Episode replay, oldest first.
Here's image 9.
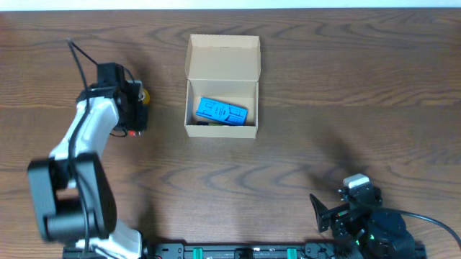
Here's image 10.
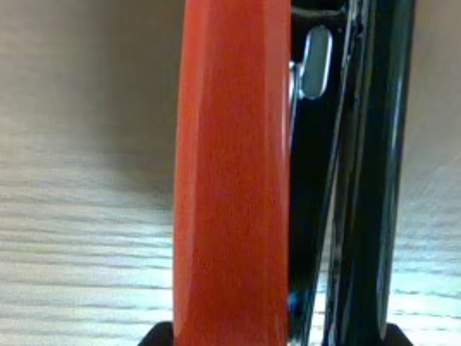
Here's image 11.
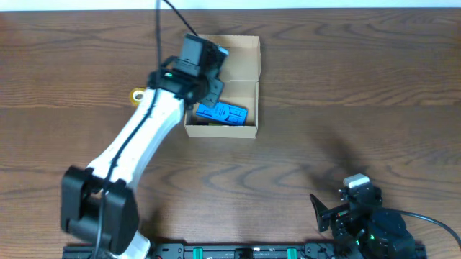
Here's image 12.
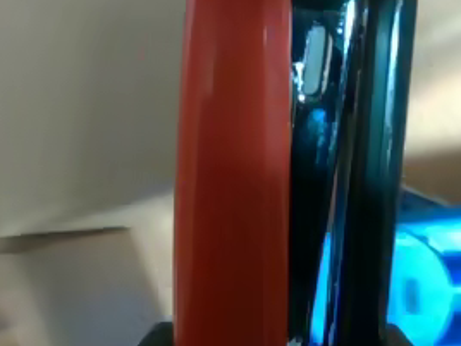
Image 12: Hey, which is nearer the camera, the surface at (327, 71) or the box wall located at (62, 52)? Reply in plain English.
Looking at the surface at (327, 71) and the box wall located at (62, 52), what sits nearer the lens is the surface at (327, 71).
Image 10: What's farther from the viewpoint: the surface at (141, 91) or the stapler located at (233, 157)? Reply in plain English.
Of the pair the surface at (141, 91) and the stapler located at (233, 157), the one farther out is the surface at (141, 91).
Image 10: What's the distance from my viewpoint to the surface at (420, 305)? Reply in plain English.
The surface at (420, 305) appears at a camera distance of 135 mm.
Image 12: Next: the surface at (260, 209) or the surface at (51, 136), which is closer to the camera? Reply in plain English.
Checking the surface at (260, 209) against the surface at (51, 136), the one with less depth is the surface at (260, 209).
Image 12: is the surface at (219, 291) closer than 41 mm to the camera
Nope.
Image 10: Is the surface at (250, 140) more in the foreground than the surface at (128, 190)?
Yep.
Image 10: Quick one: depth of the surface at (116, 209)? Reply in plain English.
The photo places the surface at (116, 209) at a depth of 137 mm.
